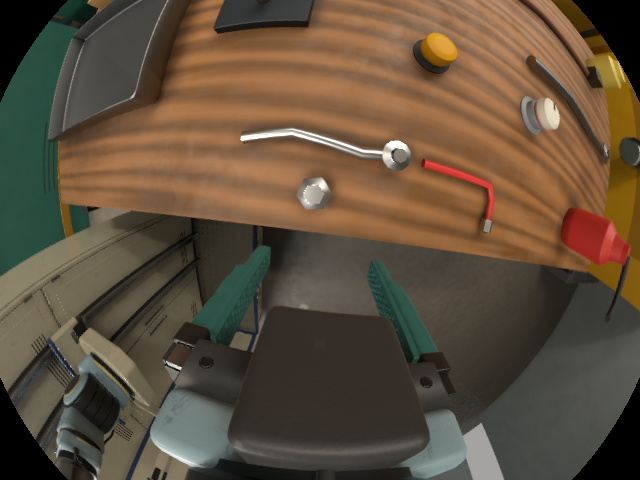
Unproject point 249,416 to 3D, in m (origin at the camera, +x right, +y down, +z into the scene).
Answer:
(-0.010, 0.025, 0.021)

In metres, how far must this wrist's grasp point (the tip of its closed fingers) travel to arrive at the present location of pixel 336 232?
0.102

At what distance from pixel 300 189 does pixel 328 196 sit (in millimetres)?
33

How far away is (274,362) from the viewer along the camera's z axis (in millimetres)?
32

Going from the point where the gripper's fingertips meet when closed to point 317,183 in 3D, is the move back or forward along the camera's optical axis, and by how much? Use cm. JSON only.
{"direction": "forward", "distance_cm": 5.9}

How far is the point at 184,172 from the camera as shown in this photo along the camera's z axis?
0.237 m

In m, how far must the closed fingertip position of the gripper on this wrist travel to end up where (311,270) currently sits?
1.004

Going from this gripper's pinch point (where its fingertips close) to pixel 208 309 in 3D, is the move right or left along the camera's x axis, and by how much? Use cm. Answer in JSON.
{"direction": "left", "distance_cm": 5.1}

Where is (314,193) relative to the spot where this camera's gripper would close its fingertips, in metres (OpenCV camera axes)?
(-0.006, -0.070, 0.062)

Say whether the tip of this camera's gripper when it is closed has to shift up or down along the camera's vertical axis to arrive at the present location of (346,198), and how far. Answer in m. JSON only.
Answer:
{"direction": "up", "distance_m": 0.069}

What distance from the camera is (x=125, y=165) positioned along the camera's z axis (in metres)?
0.228

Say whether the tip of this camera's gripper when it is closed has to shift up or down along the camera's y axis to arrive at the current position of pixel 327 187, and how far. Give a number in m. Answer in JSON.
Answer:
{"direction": "up", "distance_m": 0.078}

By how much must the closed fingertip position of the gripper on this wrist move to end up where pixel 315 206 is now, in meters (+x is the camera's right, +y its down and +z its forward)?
(-0.005, -0.057, 0.070)

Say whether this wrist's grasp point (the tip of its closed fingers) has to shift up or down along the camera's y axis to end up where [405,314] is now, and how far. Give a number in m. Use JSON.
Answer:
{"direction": "down", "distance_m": 0.021}

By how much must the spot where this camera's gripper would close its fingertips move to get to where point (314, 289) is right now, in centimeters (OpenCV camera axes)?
(-3.2, 27.0, 103.4)

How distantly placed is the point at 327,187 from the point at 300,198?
1.31 inches

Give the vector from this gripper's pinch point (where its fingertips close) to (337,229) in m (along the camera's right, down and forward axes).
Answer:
(0.022, -0.032, 0.095)

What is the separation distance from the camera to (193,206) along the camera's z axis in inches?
9.99

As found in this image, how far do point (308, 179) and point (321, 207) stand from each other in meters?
0.036

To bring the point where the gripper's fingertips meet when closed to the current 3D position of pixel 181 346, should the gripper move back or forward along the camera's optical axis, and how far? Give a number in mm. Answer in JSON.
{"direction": "back", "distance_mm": 110}
